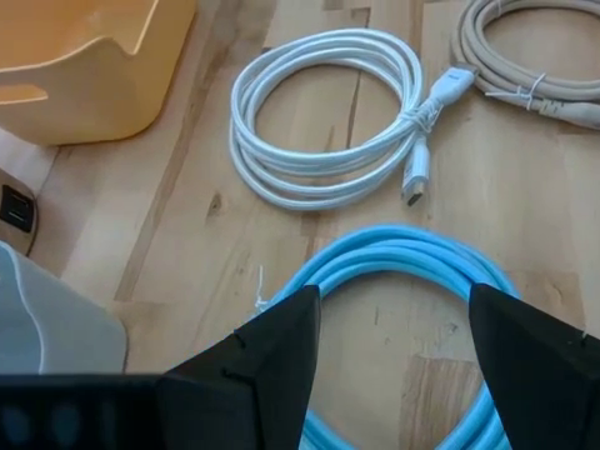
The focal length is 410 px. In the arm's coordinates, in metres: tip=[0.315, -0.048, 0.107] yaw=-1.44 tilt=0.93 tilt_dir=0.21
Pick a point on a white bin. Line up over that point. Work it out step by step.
White bin: pixel (60, 339)
Spot straight below the gripper: (401, 385)
Gap right in the picture ≈ -0.146 m
Gap up in the picture ≈ 0.011 m
Picture right, in the arm's axes = (cos(yaw), sin(yaw)) = (cos(-1.44), sin(-1.44)) = (0.130, -0.991)
Picture up, in the arm's axes = (-sin(yaw), cos(yaw)) = (0.991, 0.130)
Move = gap right * picture right + gap up * picture up = -0.146 * (0.130, -0.991) + 0.011 * (0.991, 0.130) = (-0.008, 0.146) m
Goal = tip + move = (0.315, -0.048) + (-0.008, 0.146) = (0.307, 0.098) m
Length of the move = sqrt((-0.008)^2 + 0.146^2) = 0.146 m
Lined up before moving (within 0.02 m)? 0.146 >= 0.02, so no
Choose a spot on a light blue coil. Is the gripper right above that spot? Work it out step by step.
Light blue coil: pixel (385, 248)
Spot straight below the gripper: (401, 385)
Gap right in the picture ≈ -0.004 m
Gap up in the picture ≈ 0.064 m
Picture right, in the arm's axes = (cos(yaw), sin(yaw)) = (cos(-1.44), sin(-1.44)) = (0.130, -0.991)
Picture up, in the arm's axes = (-sin(yaw), cos(yaw)) = (0.991, 0.130)
Move = gap right * picture right + gap up * picture up = -0.004 * (0.130, -0.991) + 0.064 * (0.991, 0.130) = (0.063, 0.012) m
Goal = tip + move = (0.315, -0.048) + (0.063, 0.012) = (0.378, -0.036) m
Length of the move = sqrt(0.063^2 + 0.012^2) = 0.064 m
Lined up (within 0.02 m)? 0.064 >= 0.02, so no
